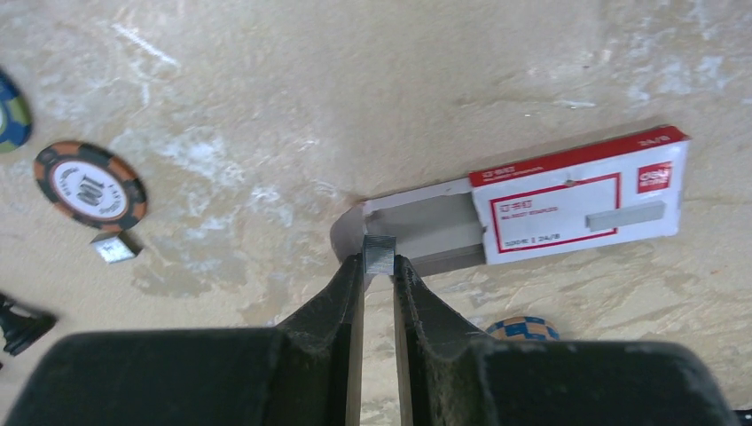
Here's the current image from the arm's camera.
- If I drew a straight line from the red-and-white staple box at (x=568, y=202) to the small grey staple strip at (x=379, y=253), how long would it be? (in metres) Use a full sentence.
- Measured point to point, the red-and-white staple box and the small grey staple strip are 0.070 m apart.
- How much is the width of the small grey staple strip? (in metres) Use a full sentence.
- The width across the small grey staple strip works out to 0.012 m.
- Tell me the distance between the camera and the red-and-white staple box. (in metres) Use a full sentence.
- The distance between the lens and the red-and-white staple box is 0.133 m.
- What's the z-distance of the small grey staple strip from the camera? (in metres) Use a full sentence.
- Along the camera's viewing axis, the small grey staple strip is 0.147 m out.
